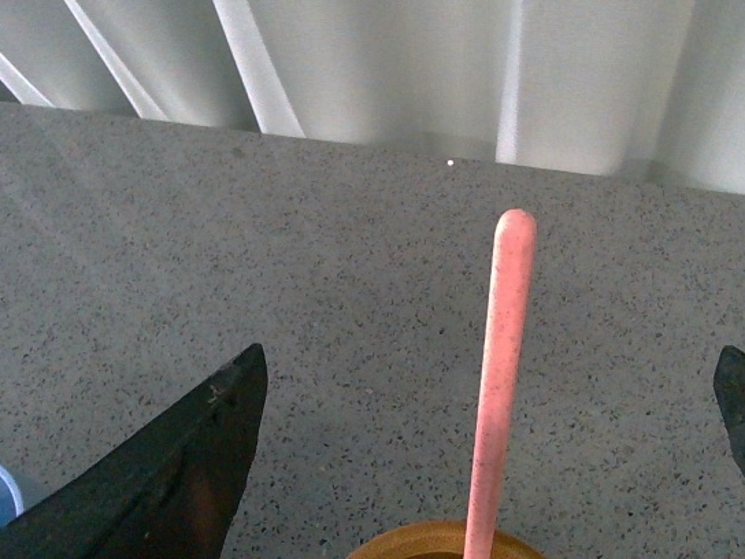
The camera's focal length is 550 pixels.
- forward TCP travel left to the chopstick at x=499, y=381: 0.5 cm
